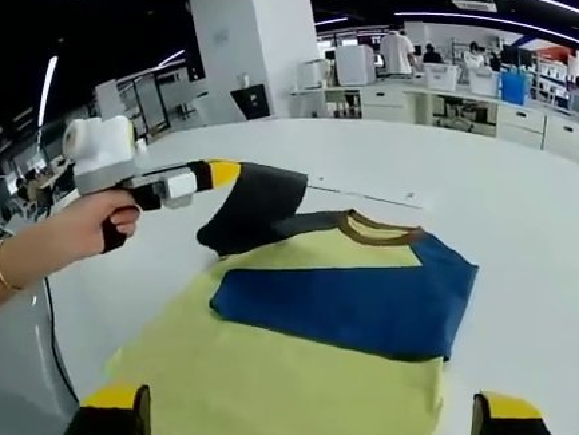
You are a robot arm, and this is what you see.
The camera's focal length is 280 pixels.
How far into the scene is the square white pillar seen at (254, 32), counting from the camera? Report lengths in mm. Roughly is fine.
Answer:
I'd estimate 2453 millimeters.
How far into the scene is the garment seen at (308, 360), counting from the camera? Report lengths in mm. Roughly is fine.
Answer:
I'd estimate 255 millimeters.
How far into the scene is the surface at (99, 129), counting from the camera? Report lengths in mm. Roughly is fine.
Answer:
I'd estimate 206 millimeters.
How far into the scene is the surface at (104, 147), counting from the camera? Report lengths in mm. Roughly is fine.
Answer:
I'd estimate 212 millimeters.
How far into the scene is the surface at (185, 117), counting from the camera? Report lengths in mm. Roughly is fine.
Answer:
I'd estimate 5708 millimeters.
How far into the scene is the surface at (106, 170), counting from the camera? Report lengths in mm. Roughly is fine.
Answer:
I'd estimate 215 millimeters.
